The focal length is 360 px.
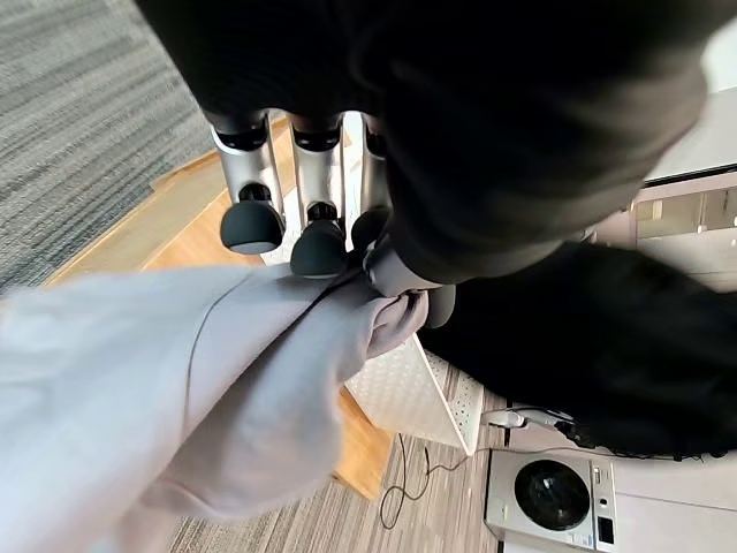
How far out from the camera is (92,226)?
2.240 feet

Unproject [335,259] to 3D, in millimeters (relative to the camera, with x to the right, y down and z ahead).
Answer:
(-13, -12, 117)

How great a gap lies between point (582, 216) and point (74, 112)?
950mm

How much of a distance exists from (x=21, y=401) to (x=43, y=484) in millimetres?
36

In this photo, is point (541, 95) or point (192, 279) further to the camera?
point (192, 279)

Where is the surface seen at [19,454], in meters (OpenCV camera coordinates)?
(-0.102, 0.045, 0.102)

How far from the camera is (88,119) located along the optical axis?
0.712 metres

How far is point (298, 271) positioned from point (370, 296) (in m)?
0.026

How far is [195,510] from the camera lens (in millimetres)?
150

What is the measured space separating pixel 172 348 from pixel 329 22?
0.354 feet

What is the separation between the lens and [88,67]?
0.730 meters

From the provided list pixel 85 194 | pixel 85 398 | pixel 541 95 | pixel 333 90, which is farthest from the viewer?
pixel 85 194

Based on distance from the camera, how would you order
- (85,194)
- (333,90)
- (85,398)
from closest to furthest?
1. (333,90)
2. (85,398)
3. (85,194)

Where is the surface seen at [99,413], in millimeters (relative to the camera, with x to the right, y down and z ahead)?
(-85, 36, 111)

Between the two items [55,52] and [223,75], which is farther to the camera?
[55,52]

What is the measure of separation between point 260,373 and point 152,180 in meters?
0.842

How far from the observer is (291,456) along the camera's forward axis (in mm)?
138

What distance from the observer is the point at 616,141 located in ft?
0.170

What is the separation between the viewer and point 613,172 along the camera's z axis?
0.057 metres

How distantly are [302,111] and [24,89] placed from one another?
89.9 cm

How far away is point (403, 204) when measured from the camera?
76mm

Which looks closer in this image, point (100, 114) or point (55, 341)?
point (55, 341)

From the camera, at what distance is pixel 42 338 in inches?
5.71
